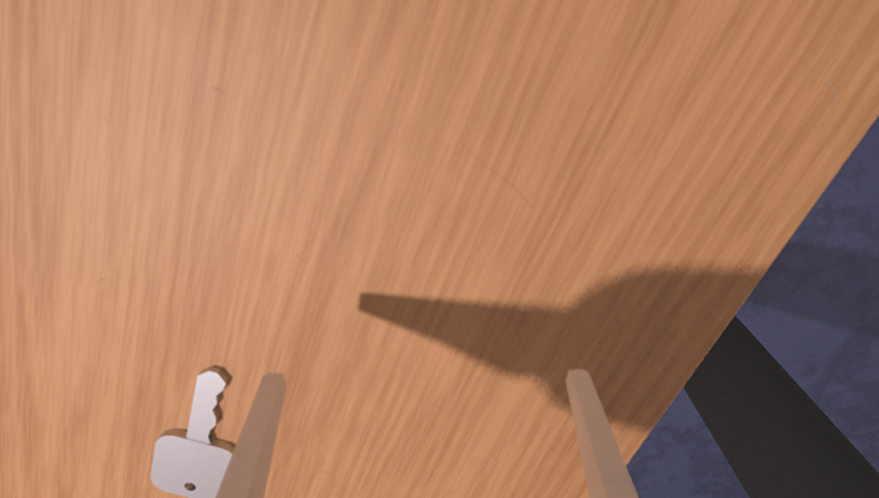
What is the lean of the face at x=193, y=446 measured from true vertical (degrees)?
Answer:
89°
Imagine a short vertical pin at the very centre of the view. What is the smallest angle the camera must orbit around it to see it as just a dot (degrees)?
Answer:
25°
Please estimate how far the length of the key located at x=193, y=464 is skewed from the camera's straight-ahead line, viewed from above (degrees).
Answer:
16°
